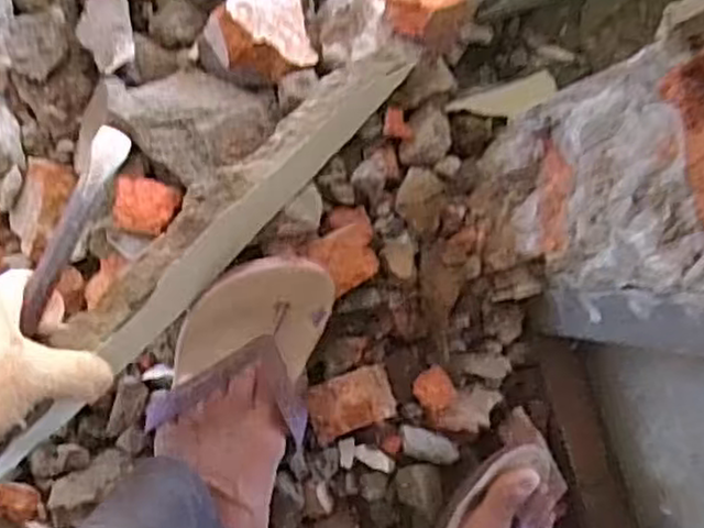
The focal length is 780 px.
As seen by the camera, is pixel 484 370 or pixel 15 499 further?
pixel 484 370

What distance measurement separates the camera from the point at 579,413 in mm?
722

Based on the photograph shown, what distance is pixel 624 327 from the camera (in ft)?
1.757

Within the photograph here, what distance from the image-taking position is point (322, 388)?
61.1 cm

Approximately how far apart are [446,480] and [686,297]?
30.3 centimetres

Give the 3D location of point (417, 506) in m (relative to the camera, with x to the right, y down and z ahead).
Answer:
(0.052, 0.195, 0.629)

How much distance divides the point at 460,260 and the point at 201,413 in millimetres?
236

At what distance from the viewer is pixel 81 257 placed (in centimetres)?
61.0

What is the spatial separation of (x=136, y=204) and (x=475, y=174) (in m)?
0.263

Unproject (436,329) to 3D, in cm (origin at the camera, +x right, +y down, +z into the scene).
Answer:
(6.7, 5.3, 63.9)

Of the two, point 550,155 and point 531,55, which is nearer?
point 550,155

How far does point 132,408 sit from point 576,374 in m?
0.392

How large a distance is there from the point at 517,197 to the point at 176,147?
0.875 feet

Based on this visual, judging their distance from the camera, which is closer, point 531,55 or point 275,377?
point 275,377

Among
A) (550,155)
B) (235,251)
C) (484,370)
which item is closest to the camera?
(235,251)

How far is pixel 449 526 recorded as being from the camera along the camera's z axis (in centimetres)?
62.4

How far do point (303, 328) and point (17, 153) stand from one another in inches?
11.25

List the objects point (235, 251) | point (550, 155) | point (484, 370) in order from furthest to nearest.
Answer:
point (484, 370) → point (550, 155) → point (235, 251)

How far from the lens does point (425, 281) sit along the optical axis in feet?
2.062

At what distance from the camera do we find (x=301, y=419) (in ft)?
1.865

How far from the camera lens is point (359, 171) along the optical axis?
2.045 ft

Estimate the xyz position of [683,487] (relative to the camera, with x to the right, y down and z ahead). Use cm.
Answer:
(25.6, 17.5, 62.9)

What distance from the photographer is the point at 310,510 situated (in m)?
0.628
